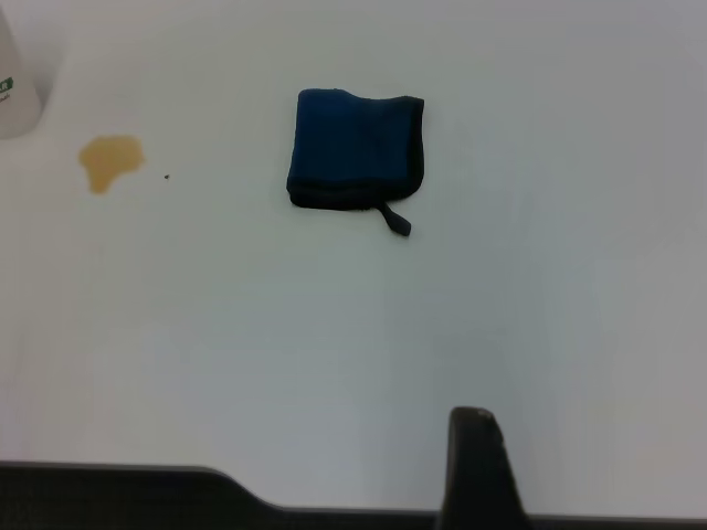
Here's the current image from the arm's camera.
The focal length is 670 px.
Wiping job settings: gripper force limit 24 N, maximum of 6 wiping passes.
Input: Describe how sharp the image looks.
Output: The image is slightly soft, but the main items are still easy to make out.
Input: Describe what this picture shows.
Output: A folded dark blue cloth with a small loop lies on a white surface near a tan spill, with part of a pale cup at the left edge and dark gripper parts at the bottom.
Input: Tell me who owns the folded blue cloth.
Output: I can't tell from the photo who owns the cloth.
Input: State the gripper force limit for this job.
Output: 24 N
Input: What's the depth of the rag at pixel 354,162 in this frame?
Output: Approximately 55.9 centimeters
